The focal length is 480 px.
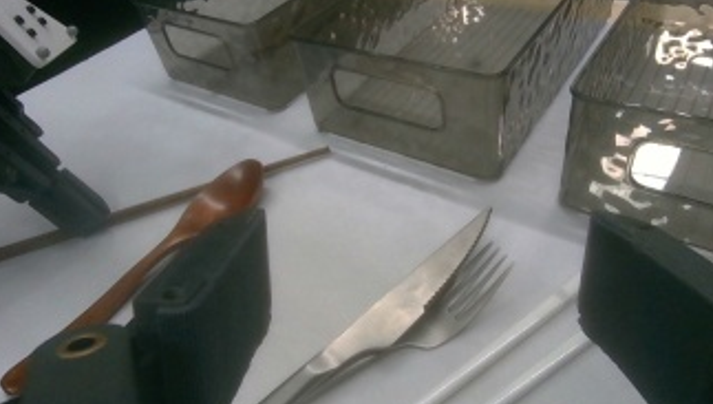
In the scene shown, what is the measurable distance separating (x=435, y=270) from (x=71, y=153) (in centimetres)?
32.8

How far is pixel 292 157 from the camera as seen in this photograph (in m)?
0.346

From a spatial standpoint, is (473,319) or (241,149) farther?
(241,149)

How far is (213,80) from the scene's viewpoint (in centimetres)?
42.3

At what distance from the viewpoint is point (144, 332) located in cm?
6.8

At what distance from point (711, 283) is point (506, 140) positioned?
22.5 centimetres

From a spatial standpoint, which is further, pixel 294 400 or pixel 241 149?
pixel 241 149

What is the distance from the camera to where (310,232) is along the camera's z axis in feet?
0.972

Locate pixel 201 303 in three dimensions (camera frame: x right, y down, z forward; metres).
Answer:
(-0.021, 0.014, 0.068)

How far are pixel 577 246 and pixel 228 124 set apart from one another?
0.280m

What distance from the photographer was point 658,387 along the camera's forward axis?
0.074m

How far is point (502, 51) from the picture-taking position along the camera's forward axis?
408 millimetres

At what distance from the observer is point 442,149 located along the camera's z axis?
11.88 inches

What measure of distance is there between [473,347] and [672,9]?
1.168ft

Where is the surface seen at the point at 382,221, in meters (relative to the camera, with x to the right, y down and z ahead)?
(0.016, 0.012, 0.292)

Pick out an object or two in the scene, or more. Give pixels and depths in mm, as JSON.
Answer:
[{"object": "knife", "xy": [400, 310], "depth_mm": 230}]

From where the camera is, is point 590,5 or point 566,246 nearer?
point 566,246

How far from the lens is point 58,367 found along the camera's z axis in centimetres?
6.1
